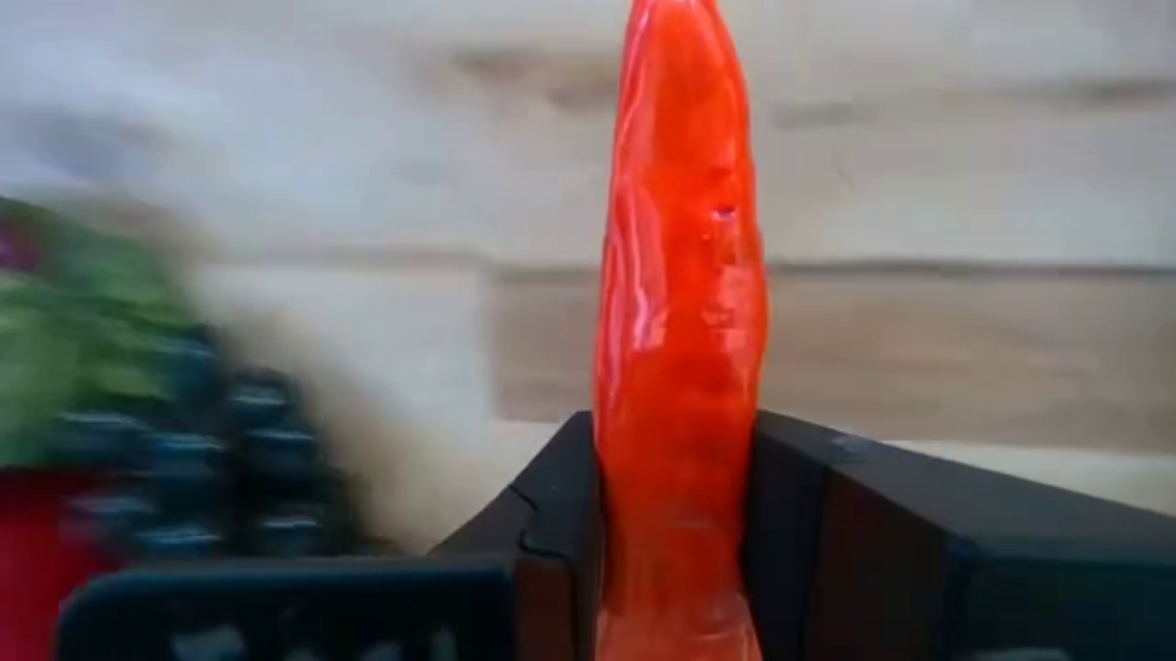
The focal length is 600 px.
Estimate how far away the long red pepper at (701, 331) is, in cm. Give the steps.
Actual size ≈ 2.3 cm
Edge pixels: (598, 328), (765, 333)
Apparent size = √((765 − 598)² + (333 − 328)²) = 167 px
Depth = focal length × actual size ÷ apparent size = 600 × 2.3 ÷ 167 = 8.3 cm
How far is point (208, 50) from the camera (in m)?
0.142
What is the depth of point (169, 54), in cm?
14.3
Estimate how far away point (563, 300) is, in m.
0.147
